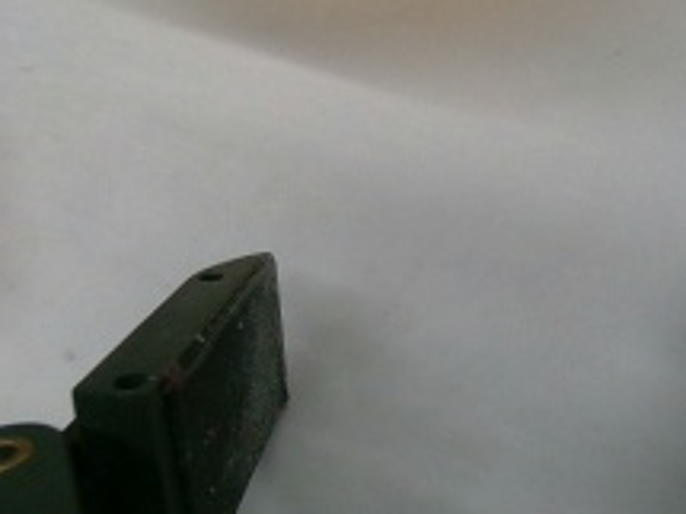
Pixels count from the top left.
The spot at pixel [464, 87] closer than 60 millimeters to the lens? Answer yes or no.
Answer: No
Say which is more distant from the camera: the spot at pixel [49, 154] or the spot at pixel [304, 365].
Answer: Farther: the spot at pixel [49, 154]
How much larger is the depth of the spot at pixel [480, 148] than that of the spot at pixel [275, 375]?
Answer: It's 26 millimeters deeper.
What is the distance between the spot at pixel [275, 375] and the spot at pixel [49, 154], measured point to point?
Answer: 67 millimeters
